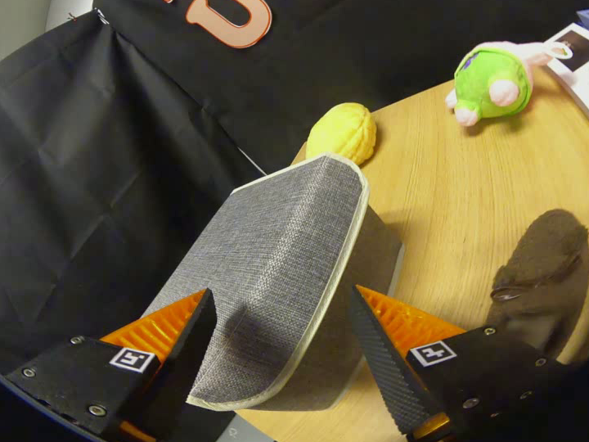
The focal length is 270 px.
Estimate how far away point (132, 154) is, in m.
0.866
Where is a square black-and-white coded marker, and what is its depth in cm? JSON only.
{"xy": [424, 354], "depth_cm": 6.4}
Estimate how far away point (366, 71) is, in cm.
65.9
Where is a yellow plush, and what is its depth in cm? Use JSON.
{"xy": [343, 128], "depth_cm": 49.5}
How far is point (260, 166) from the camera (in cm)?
122.4
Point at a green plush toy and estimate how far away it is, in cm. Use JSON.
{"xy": [489, 94], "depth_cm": 25.1}
